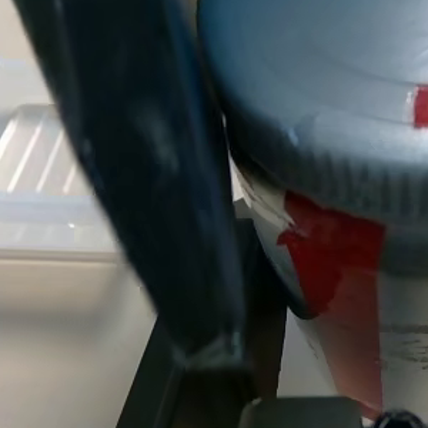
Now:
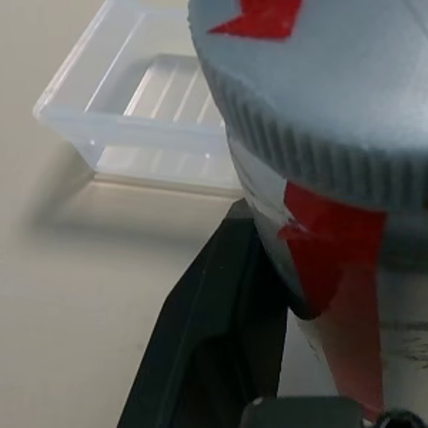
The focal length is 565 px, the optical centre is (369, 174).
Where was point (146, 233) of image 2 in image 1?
[11, 313]
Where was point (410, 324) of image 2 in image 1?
on the gripper
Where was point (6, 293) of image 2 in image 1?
out of view
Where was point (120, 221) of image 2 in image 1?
out of view
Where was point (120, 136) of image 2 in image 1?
out of view
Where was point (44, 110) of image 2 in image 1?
out of view
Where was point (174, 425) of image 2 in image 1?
on the gripper
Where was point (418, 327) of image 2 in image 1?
on the gripper
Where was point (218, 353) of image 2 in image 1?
on the gripper
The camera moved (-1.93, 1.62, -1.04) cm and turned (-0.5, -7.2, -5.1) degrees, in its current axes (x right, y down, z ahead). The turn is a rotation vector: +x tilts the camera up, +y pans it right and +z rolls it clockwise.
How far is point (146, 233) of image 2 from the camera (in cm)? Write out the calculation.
Match in image 1: (11, 313)
Lens distortion: too large to triangulate
Estimated depth: about 25.5 cm
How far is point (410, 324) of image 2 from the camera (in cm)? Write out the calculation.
Match in image 1: it moves with the camera, so can't triangulate
Estimated depth: about 8.5 cm
